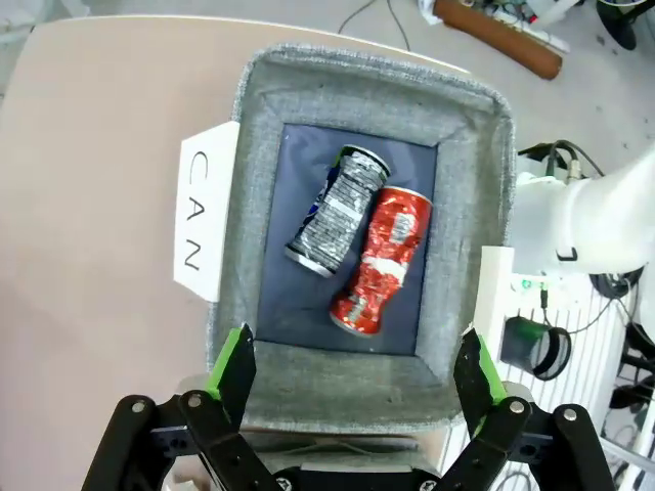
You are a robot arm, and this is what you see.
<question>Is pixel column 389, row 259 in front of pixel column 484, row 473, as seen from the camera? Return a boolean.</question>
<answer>False</answer>
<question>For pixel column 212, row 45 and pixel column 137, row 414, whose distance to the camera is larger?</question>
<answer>Pixel column 212, row 45</answer>
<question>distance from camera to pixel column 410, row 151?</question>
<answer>0.284 metres</answer>
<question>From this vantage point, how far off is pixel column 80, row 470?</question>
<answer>0.264 metres</answer>
